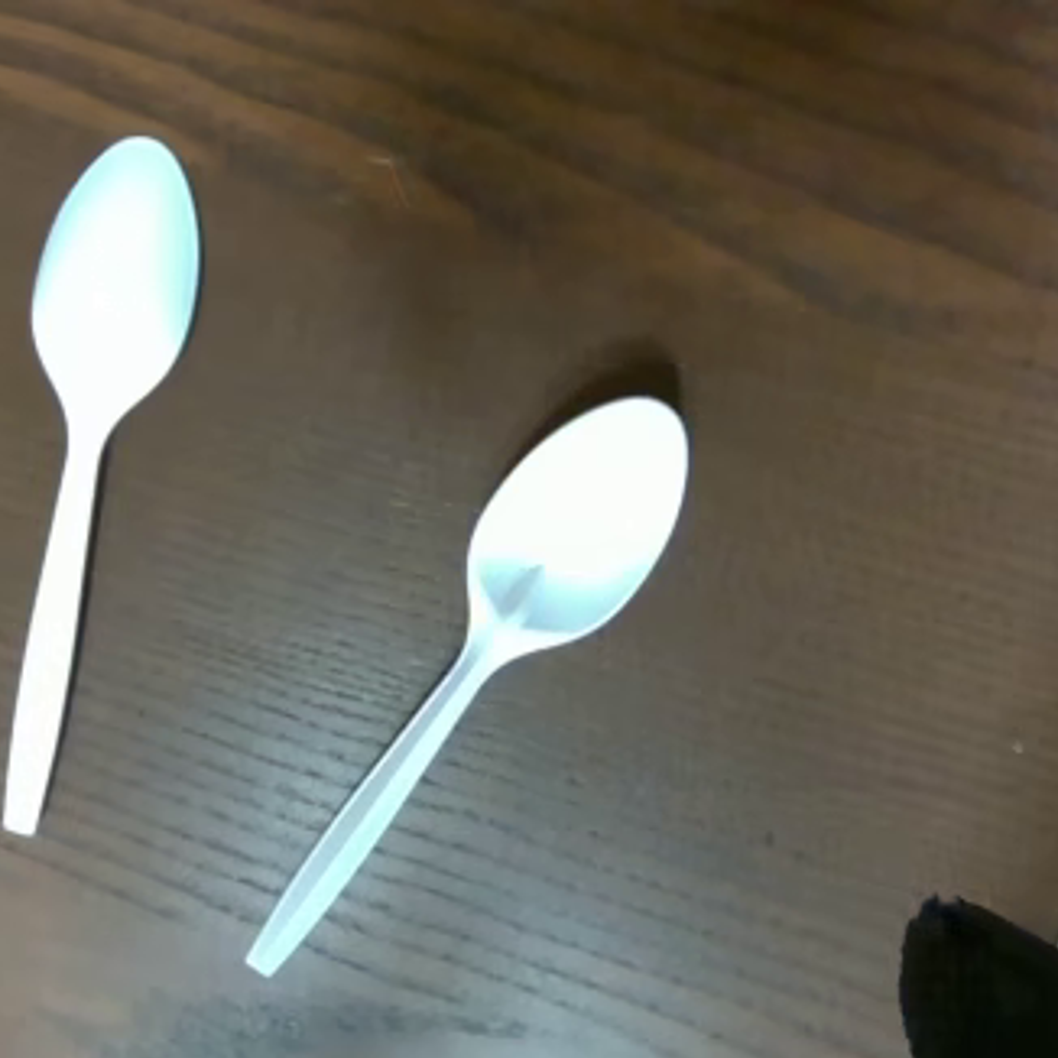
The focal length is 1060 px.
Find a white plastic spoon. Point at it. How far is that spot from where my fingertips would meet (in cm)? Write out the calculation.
Where the fingertips would meet: pixel (388, 960), depth ≈ 9.5 cm
White plastic spoon: pixel (579, 517), depth ≈ 22.8 cm
Ahead = object depth - fingertip depth = 22.8 - 9.5 = 13.3 cm
Right of the fingertips ≈ 4.0 cm
Down from the fingertips ≈ -4.9 cm
Total distance = sqrt(ahead^2 + right^2 + down^2) = sqrt(13.3^2 + 4.0^2 + (-4.9)^2) = 14.7 cm
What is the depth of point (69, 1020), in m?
0.275
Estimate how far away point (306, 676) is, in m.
0.253
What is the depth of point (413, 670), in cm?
25.0
